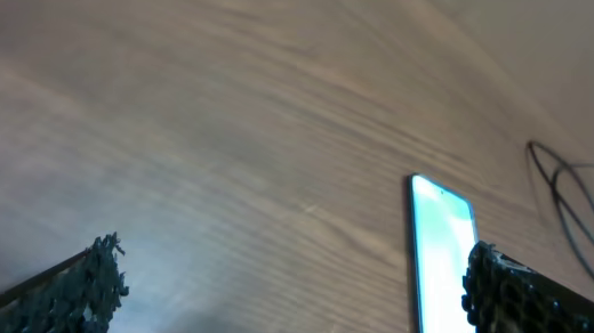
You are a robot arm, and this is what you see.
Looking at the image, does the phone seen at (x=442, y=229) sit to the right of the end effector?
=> yes
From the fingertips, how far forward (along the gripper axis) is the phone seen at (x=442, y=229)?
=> Approx. 14.8 cm.
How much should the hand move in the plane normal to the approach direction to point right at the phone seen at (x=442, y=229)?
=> 10.9 cm to the right; 11.4 cm down.
